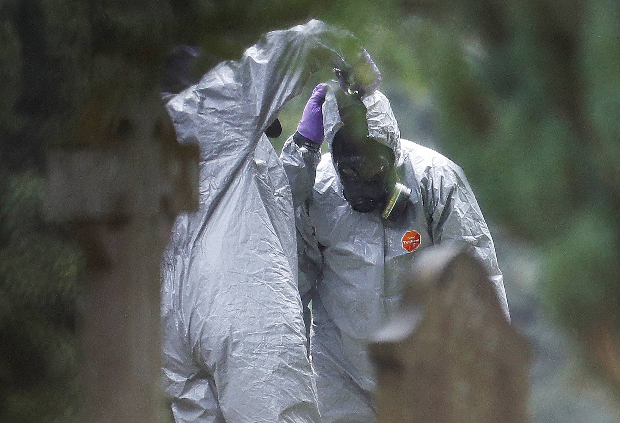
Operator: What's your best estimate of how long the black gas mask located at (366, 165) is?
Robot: 39 cm
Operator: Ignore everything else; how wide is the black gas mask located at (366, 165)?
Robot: 16 cm
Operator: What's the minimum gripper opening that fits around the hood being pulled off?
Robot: 23 cm
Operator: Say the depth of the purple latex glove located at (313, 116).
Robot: 428 cm
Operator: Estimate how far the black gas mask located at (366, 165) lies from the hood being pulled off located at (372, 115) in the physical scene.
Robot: 15 cm
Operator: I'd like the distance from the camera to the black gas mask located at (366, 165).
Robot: 422 cm
